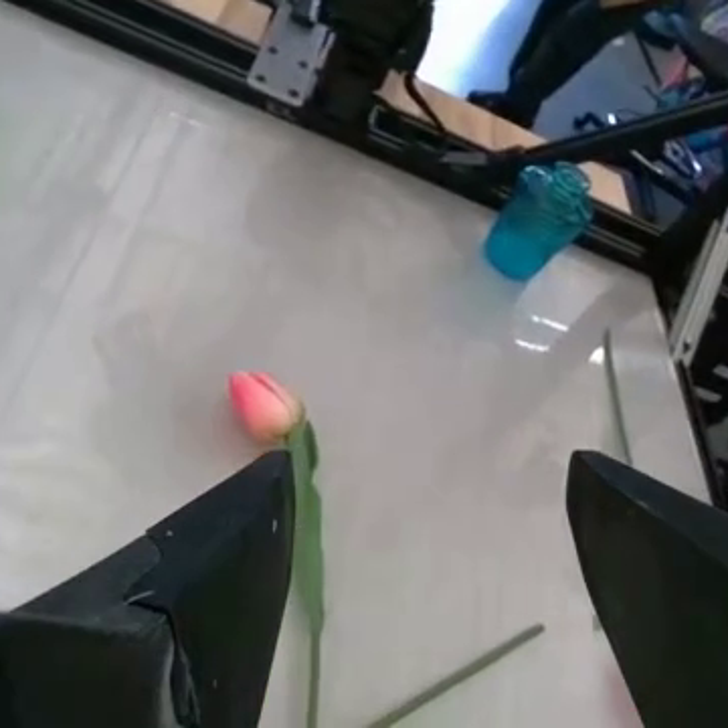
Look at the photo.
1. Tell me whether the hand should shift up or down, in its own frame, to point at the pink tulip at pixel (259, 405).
down
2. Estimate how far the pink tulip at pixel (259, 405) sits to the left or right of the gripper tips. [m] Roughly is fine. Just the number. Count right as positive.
-0.07
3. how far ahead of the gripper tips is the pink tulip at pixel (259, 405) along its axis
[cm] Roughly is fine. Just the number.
24
